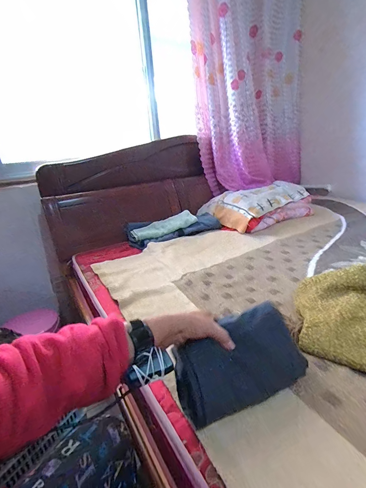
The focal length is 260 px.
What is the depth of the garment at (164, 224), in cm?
133.8
